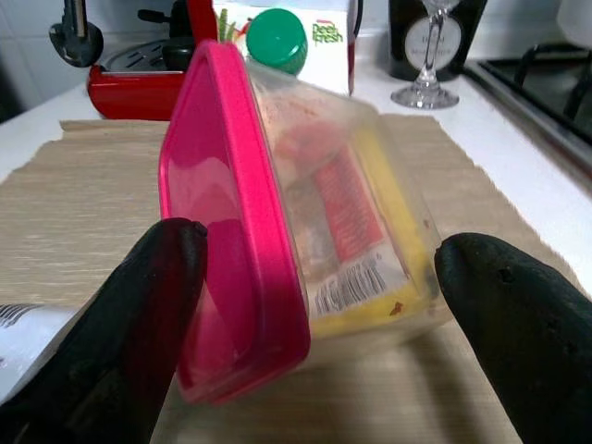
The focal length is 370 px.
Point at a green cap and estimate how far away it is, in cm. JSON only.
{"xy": [278, 38], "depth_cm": 18.2}
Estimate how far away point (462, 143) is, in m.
0.290
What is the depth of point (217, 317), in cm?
9.4
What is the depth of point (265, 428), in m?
0.117
